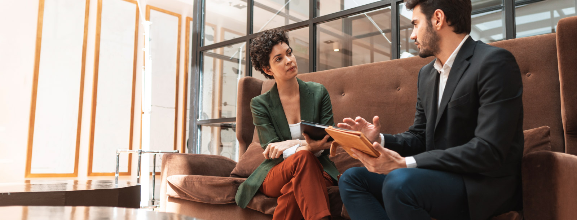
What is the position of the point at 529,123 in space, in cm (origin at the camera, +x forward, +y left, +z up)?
(161, -105, -6)

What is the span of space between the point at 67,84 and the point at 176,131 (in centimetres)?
165

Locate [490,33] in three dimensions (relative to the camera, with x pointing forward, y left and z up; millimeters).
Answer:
(2455, -1344, 510)

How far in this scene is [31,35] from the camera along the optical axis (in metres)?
4.55

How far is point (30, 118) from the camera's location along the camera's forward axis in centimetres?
450

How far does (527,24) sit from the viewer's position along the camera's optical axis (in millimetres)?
2332

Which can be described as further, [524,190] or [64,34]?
[64,34]

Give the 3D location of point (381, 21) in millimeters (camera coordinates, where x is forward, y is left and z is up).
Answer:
(2918, -734, 702)

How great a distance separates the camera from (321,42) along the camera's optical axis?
3293 millimetres

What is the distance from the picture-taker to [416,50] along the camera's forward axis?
8.81 feet

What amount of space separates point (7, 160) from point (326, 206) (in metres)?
4.49

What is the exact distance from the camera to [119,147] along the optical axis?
518 centimetres

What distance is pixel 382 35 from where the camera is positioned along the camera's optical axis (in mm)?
2902

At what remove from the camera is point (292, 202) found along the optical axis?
146cm

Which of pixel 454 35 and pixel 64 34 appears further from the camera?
pixel 64 34

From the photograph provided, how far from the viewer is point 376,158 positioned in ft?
3.63

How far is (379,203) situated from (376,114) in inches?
35.9

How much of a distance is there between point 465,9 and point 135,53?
5072mm

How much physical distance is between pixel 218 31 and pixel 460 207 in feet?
11.5

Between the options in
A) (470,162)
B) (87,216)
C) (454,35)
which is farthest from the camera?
(454,35)

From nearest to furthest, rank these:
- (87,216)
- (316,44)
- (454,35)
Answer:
(87,216)
(454,35)
(316,44)

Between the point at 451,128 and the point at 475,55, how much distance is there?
0.80 ft

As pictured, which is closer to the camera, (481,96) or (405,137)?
(481,96)
